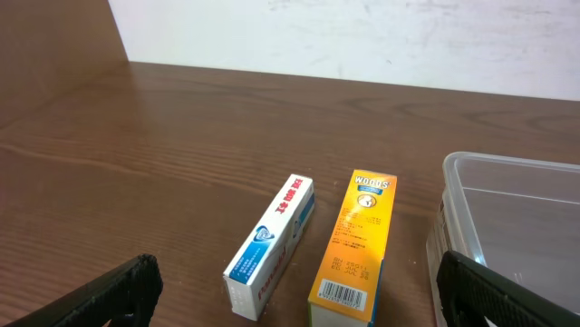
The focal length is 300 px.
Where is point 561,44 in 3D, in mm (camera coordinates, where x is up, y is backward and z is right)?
(190, -468, 431)

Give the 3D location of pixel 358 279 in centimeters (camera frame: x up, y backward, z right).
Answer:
(-7.7, -19.6, 4.4)

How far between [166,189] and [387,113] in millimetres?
355

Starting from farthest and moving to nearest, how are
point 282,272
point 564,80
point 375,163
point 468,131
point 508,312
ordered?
point 564,80, point 468,131, point 375,163, point 282,272, point 508,312

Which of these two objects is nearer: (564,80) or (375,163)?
(375,163)

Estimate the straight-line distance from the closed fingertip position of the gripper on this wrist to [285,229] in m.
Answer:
0.148

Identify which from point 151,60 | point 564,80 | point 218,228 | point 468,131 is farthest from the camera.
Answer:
point 151,60

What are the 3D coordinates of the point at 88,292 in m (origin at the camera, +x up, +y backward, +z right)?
(-0.031, -0.071, -0.050)

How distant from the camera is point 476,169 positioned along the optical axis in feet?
0.843

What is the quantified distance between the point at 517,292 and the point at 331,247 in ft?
0.517

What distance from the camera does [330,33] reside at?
0.541 m

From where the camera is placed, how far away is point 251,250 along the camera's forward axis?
222 mm

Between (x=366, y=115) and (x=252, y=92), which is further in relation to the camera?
(x=252, y=92)

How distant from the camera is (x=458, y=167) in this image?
24.7 centimetres

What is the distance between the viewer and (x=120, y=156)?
398mm

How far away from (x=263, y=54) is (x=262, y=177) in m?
0.333

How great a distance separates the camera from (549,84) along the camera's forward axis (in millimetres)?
508

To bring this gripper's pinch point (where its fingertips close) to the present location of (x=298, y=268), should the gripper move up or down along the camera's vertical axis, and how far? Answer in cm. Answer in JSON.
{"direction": "down", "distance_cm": 6.1}

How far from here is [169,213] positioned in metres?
0.320

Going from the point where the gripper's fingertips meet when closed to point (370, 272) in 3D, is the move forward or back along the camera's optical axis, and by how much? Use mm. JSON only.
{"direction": "forward", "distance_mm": 104}

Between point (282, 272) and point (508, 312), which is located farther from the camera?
point (282, 272)

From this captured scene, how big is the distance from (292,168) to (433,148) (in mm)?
203

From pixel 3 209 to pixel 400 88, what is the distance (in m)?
0.609

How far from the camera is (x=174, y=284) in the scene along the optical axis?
0.837ft

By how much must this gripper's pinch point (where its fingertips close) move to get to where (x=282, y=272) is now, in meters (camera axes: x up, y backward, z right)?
(-0.061, -0.164, -0.008)

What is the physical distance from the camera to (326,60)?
0.573 metres

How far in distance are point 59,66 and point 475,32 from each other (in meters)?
0.740
